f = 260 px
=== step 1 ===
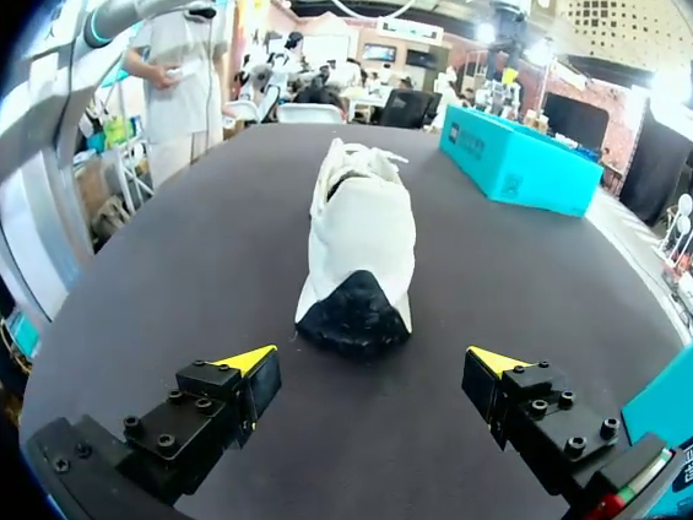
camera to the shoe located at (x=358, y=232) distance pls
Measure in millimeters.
about 139mm
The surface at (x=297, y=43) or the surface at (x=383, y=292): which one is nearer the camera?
the surface at (x=383, y=292)
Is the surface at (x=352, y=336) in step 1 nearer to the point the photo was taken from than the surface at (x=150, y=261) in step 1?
yes
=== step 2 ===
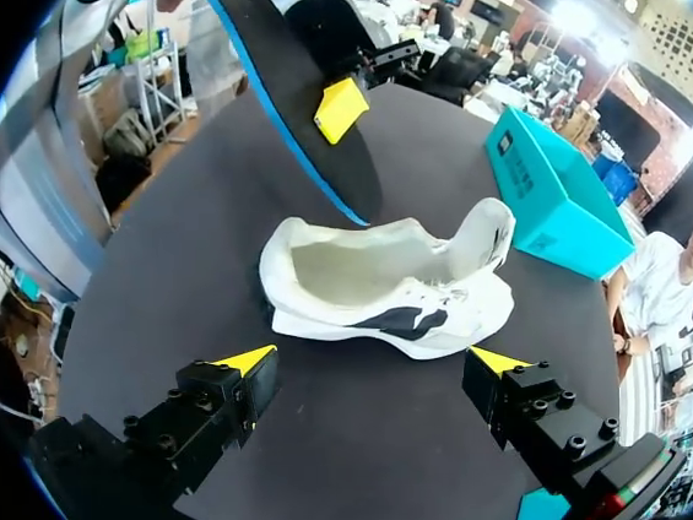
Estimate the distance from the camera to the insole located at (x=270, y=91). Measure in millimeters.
about 95mm
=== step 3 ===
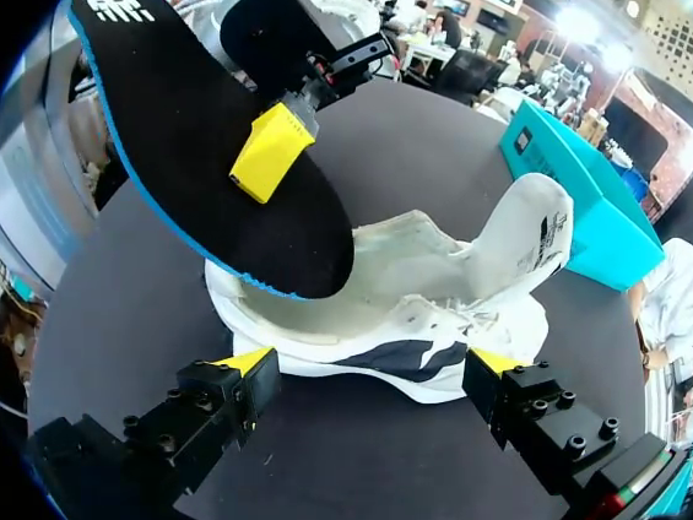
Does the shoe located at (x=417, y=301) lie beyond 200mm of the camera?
no
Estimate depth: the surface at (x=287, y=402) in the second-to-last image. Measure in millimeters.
about 224mm
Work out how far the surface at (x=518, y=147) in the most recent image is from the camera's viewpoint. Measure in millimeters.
about 410mm
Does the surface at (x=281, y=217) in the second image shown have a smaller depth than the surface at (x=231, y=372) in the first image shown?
no
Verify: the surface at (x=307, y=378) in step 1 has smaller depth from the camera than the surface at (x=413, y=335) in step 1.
yes
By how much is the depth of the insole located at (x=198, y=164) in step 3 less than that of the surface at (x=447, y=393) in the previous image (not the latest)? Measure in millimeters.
169mm
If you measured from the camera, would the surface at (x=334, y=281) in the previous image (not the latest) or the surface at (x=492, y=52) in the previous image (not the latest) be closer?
the surface at (x=334, y=281) in the previous image (not the latest)
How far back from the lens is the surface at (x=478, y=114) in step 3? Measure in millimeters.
about 617mm
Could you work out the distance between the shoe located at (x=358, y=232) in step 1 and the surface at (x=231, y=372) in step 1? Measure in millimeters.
about 94mm
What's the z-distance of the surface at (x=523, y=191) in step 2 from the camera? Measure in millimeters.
about 381mm
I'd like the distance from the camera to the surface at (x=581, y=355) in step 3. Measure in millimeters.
about 221mm
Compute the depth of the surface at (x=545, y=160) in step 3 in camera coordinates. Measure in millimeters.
about 316mm
